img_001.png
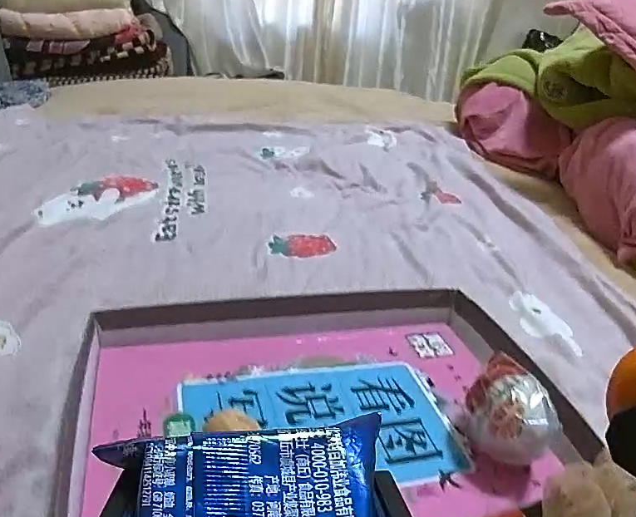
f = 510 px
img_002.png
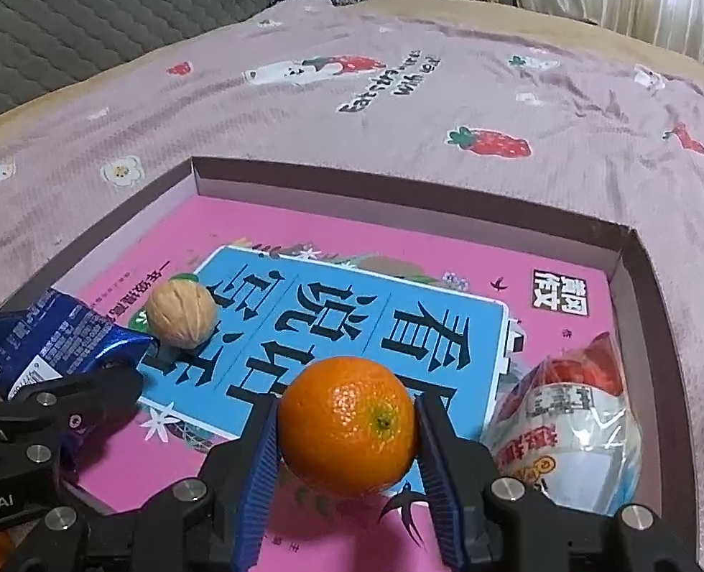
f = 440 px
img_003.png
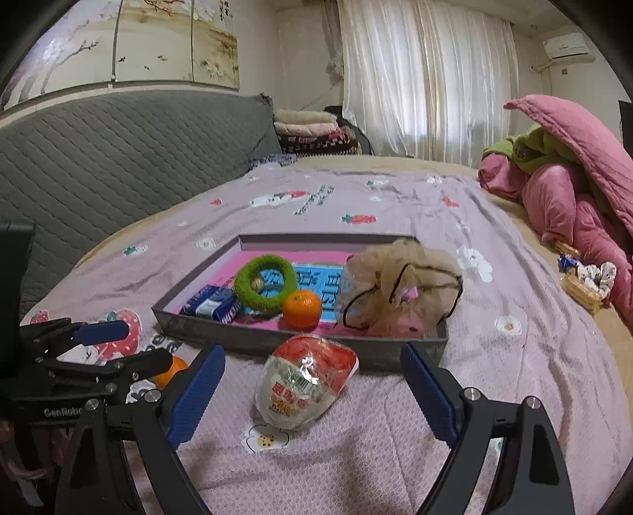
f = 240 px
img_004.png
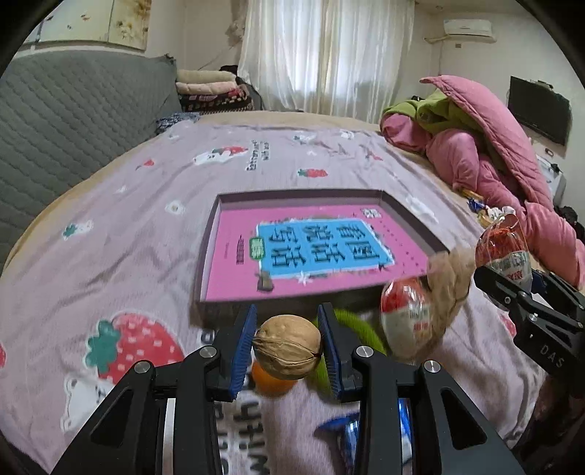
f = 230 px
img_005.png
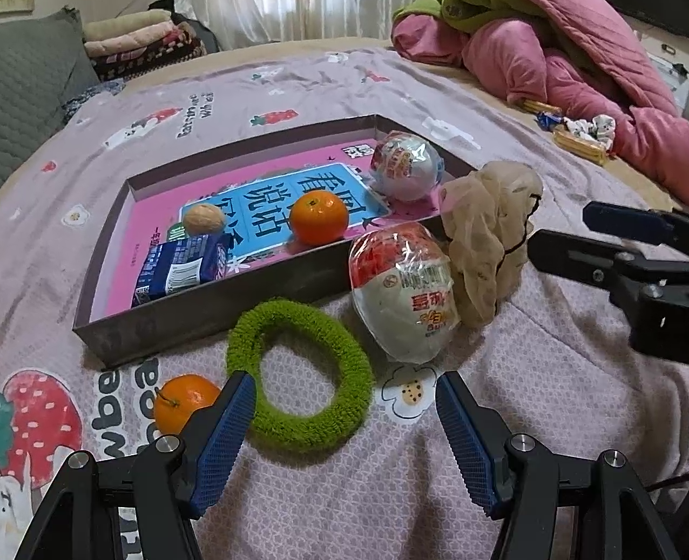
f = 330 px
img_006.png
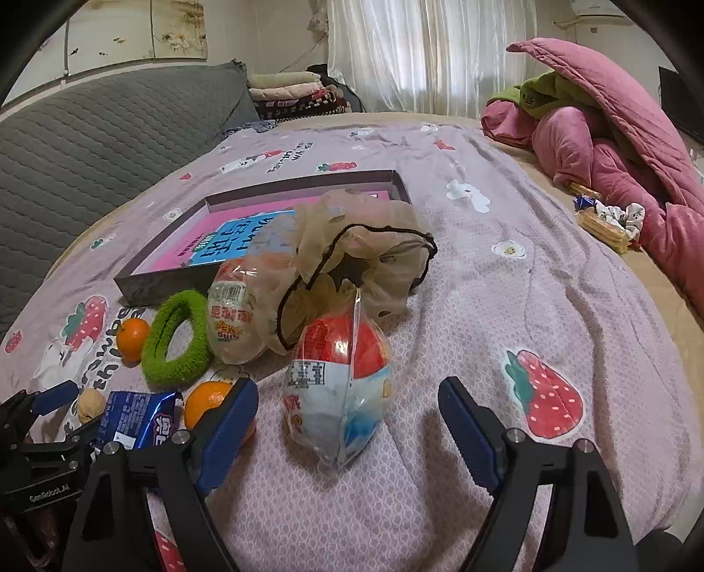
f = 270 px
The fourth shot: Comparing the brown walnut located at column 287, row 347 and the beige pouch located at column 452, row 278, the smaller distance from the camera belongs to the brown walnut.
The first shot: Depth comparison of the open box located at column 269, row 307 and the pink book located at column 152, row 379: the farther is the open box.
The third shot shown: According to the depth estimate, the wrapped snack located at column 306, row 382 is 14.1 cm from the camera.
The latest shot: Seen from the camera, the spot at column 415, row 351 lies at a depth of 15.0 cm.
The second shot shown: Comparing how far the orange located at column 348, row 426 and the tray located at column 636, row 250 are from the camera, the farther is the tray.
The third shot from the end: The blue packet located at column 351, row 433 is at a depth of 10.8 cm.
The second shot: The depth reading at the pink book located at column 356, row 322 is 20.6 cm.
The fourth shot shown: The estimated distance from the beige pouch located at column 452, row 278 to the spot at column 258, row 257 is 21.5 cm.
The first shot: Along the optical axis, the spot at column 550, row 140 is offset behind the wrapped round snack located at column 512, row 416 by 69.9 cm.
